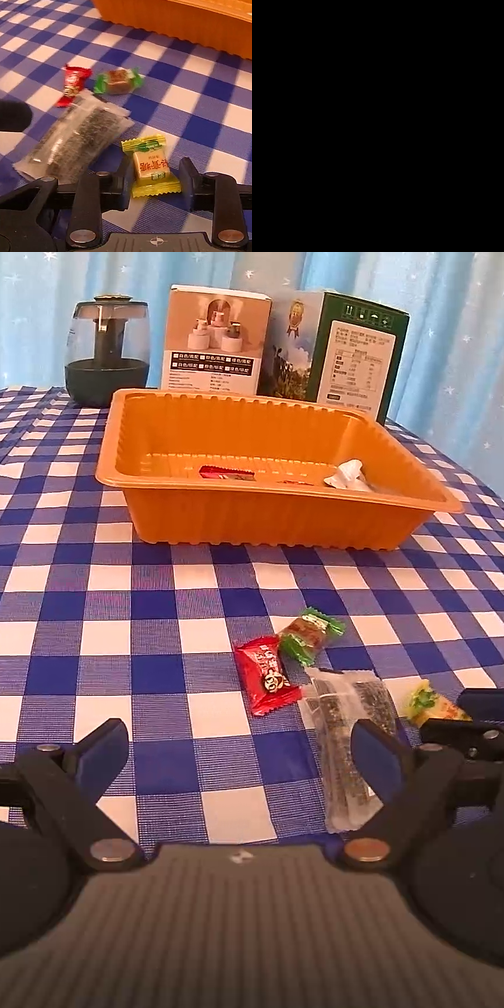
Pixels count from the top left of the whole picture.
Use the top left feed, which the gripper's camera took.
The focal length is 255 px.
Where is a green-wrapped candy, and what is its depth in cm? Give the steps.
Position in the image: (118, 80)
Opposite edges: (95, 81), (142, 81)
Size in the image = 142 - 95 = 47 px
Real size: about 4.2 cm
Depth = focal length * real size / size in the image = 255 * 4.2 / 47 = 22.8 cm
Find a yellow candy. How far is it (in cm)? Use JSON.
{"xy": [152, 166], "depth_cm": 14.5}
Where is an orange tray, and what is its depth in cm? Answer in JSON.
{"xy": [191, 21], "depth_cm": 25.9}
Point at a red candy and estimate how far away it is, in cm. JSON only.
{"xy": [72, 85], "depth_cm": 20.8}
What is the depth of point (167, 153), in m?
0.184
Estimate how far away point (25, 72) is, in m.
0.246
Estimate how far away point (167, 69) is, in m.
0.255
